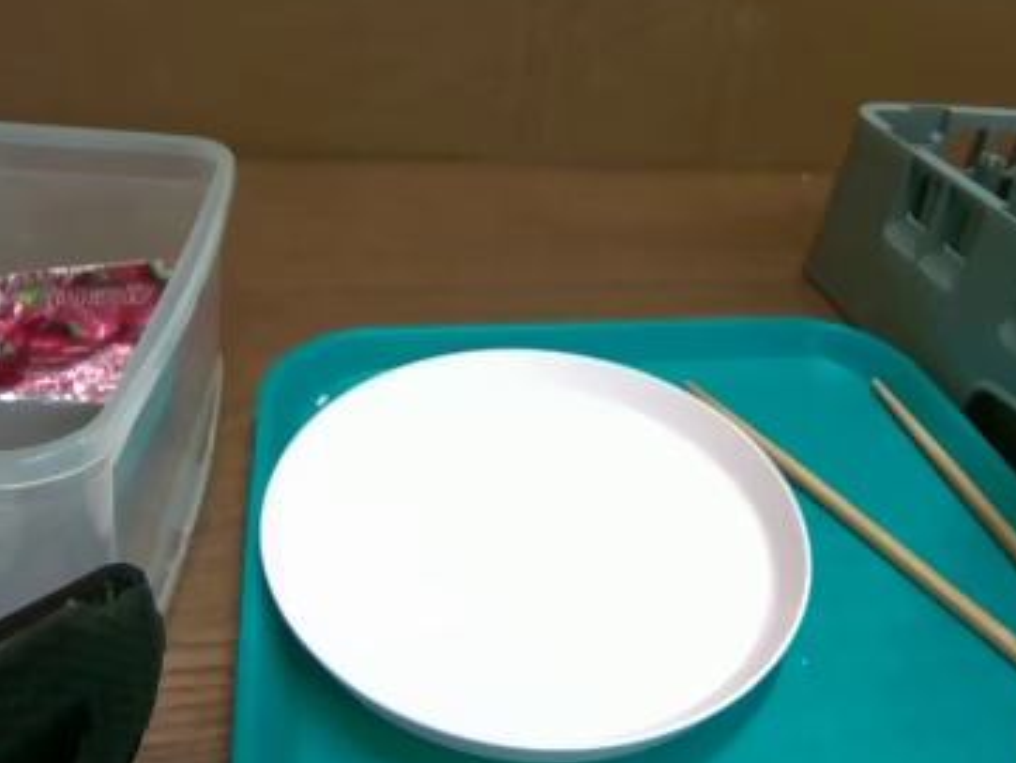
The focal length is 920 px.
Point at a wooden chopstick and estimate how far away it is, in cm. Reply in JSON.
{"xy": [865, 527], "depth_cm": 35.7}
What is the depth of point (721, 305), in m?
0.508
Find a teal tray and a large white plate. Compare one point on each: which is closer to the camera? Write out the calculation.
Teal tray: at (890, 710), depth ≈ 29.1 cm
Large white plate: at (538, 556), depth ≈ 32.1 cm
Depths: 29.1 < 32.1
Closer to the camera: teal tray
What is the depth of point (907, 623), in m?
0.323
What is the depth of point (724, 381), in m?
0.438
